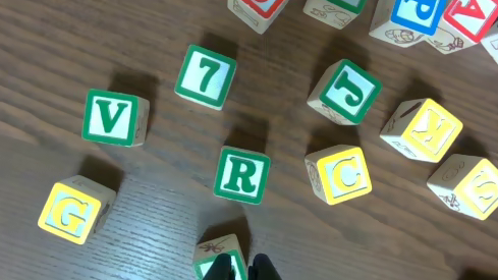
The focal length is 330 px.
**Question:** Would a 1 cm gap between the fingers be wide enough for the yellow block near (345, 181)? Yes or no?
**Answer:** No

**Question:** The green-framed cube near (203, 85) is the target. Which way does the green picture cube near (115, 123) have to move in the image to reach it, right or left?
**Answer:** Right

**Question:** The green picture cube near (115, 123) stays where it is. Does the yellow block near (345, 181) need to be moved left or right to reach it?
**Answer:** Left

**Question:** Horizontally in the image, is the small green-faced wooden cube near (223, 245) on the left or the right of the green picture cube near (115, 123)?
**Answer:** Right

